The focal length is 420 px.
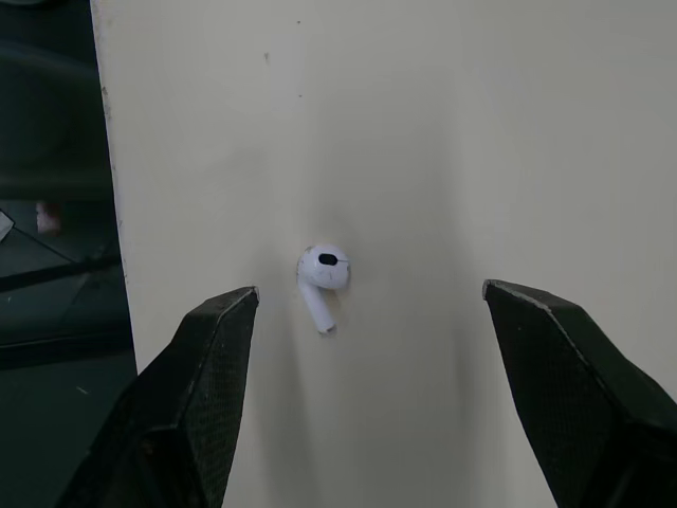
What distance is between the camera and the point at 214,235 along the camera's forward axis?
13.6cm

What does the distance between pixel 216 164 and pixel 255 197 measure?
1.6cm

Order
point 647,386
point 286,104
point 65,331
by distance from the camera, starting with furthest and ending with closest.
point 65,331 → point 286,104 → point 647,386

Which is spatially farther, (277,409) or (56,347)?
(56,347)

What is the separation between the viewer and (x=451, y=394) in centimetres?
14.9

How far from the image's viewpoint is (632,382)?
0.061m

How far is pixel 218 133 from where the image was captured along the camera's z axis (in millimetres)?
132

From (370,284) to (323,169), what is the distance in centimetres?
4.2

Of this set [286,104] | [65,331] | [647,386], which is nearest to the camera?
[647,386]

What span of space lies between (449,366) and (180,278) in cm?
9.9

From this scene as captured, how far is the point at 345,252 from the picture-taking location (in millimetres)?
140

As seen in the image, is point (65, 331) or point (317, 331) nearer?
point (317, 331)

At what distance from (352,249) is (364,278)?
11mm

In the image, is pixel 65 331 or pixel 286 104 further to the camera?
pixel 65 331

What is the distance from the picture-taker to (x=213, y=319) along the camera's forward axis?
7.6 cm

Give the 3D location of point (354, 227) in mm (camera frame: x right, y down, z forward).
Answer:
(6, -10, 140)

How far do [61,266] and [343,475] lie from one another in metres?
0.877

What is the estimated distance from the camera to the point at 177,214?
5.30 inches

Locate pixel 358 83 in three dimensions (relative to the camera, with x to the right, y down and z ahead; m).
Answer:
(0.007, -0.057, 0.134)

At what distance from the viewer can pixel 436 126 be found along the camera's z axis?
13.9 cm

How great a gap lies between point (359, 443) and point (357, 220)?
8.1cm

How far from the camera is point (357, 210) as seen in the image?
13.9cm

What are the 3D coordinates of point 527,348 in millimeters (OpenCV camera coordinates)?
(38, 19, 82)
